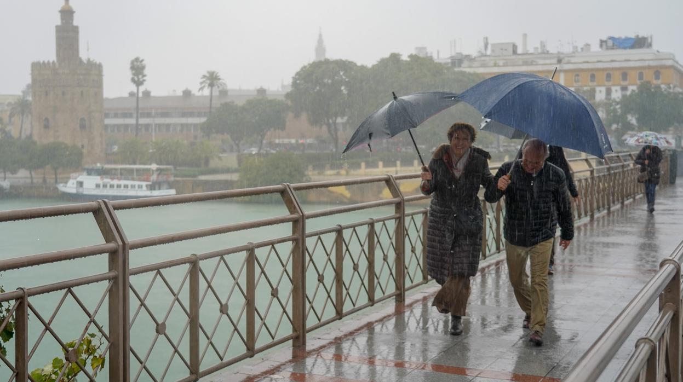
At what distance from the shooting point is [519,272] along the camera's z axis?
560 cm

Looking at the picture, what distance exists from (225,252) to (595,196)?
11.7m

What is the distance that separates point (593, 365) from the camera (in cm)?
183

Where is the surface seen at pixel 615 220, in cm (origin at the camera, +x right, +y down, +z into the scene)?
(484, 52, 1417)

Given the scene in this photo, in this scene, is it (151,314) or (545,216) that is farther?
(545,216)

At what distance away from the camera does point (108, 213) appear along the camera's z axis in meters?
3.83

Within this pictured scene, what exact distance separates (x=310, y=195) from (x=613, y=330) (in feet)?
250

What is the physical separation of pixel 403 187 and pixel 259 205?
14.1 m

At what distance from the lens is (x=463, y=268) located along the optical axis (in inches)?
221

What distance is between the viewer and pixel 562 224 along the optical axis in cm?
551

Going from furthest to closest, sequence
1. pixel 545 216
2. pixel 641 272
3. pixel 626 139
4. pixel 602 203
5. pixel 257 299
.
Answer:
pixel 257 299
pixel 626 139
pixel 602 203
pixel 641 272
pixel 545 216

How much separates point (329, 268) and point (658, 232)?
40.2 m

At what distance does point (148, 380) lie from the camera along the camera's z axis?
28828 millimetres

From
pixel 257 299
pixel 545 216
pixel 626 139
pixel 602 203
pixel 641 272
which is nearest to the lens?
pixel 545 216

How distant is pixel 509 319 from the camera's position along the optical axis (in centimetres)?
634

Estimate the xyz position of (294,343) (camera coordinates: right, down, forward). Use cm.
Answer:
(-32, 104, 549)

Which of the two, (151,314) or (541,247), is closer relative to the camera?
(151,314)

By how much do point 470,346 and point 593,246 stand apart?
5.88 m

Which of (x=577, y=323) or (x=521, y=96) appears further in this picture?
(x=577, y=323)

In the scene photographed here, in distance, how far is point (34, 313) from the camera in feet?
11.5

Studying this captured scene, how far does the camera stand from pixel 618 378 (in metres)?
2.13

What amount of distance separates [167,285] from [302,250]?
4.26ft

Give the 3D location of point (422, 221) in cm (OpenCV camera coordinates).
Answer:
(77, 29, 764)
